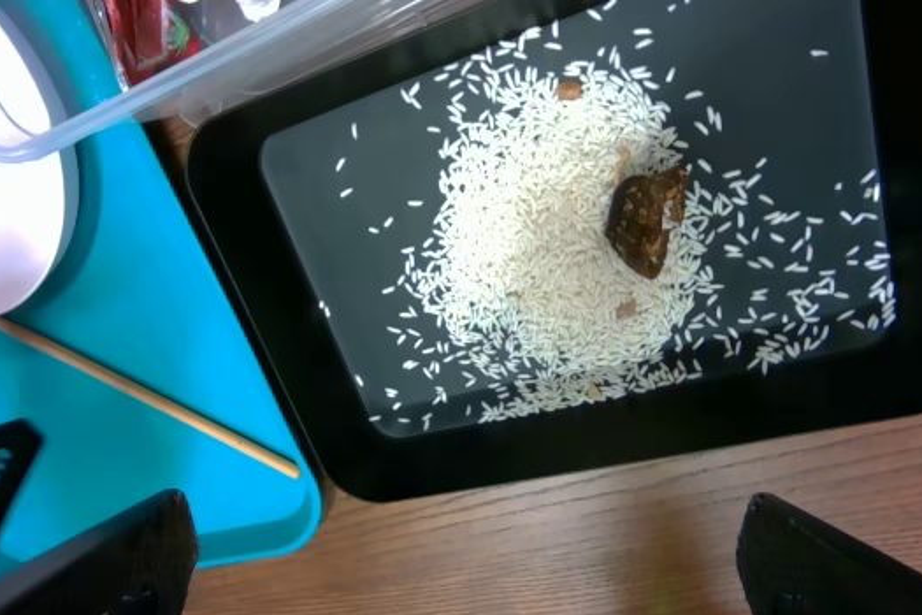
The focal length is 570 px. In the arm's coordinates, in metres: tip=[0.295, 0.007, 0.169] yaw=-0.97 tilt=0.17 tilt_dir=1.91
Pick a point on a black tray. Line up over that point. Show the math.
Black tray: at (896, 376)
Where the gripper would land: (530, 248)
Offset right in the picture ≈ 0.153 m
Offset up in the picture ≈ -0.043 m
Picture right, in the arm's axes = (cos(yaw), sin(yaw)) = (cos(-0.97), sin(-0.97)) = (0.565, -0.825)
Picture up, in the arm's axes = (-sin(yaw), cos(yaw)) = (0.825, 0.565)
Move = offset right * picture right + offset up * picture up = 0.153 * (0.565, -0.825) + (-0.043) * (0.825, 0.565) = (0.051, -0.151) m
Goal = tip + move = (0.295, 0.007) + (0.051, -0.151) = (0.346, -0.144) m
Length of the move = sqrt(0.051^2 + (-0.151)^2) = 0.159 m
Already lined up (within 0.02 m)? 0.159 >= 0.02, so no
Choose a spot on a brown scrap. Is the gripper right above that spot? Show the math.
Brown scrap: at (647, 208)
Where the gripper would land: (530, 248)
Offset right in the picture ≈ 0.044 m
Offset up in the picture ≈ 0.024 m
Picture right, in the arm's axes = (cos(yaw), sin(yaw)) = (cos(-0.97), sin(-0.97)) = (0.565, -0.825)
Picture up, in the arm's axes = (-sin(yaw), cos(yaw)) = (0.825, 0.565)
Move = offset right * picture right + offset up * picture up = 0.044 * (0.565, -0.825) + 0.024 * (0.825, 0.565) = (0.045, -0.023) m
Goal = tip + move = (0.295, 0.007) + (0.045, -0.023) = (0.340, -0.016) m
Length of the move = sqrt(0.045^2 + (-0.023)^2) = 0.051 m
Lined up (within 0.02 m)? 0.051 >= 0.02, so no
